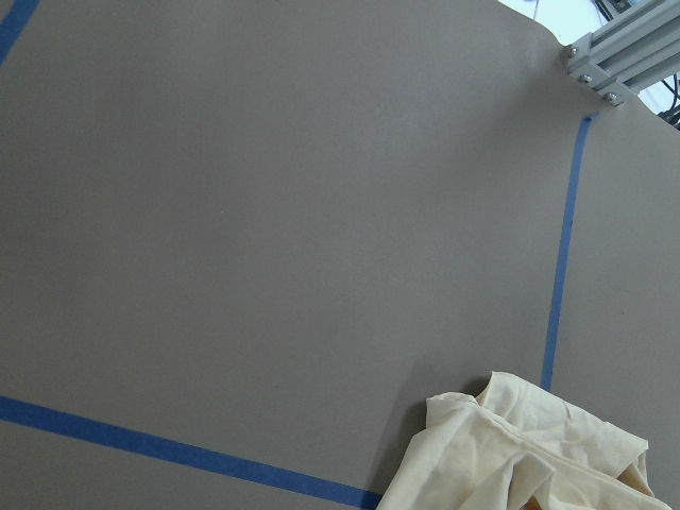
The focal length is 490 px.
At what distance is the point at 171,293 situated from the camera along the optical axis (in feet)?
0.870

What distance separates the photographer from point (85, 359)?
24.3 centimetres

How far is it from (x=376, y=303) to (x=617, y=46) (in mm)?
292

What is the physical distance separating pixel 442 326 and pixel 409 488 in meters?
0.103

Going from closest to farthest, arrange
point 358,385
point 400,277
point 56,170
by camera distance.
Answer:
point 56,170, point 358,385, point 400,277

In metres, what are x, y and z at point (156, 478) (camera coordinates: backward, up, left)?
(-0.246, -0.110, 0.092)

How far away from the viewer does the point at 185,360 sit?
262 mm

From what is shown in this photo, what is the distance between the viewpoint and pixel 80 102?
0.866 feet

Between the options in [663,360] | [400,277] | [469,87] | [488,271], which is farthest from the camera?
[663,360]

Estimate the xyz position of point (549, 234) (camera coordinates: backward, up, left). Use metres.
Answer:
(-0.392, 0.019, -0.166)

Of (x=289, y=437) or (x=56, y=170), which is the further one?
(x=289, y=437)

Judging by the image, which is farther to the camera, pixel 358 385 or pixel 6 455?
pixel 358 385

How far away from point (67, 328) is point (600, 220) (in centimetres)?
40.3

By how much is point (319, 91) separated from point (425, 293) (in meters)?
0.152

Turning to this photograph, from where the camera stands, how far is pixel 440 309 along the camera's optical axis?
33.5 centimetres

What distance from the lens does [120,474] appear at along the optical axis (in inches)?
9.45

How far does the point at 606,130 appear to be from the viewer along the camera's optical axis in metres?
0.446

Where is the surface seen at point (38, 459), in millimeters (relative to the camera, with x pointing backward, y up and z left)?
(-228, -93, 140)

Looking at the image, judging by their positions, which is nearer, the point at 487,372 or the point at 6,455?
the point at 6,455

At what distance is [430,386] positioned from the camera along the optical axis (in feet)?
1.055

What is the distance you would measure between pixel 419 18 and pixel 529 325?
0.808 ft

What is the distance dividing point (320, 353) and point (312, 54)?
197 millimetres

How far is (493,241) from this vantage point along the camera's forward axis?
366mm
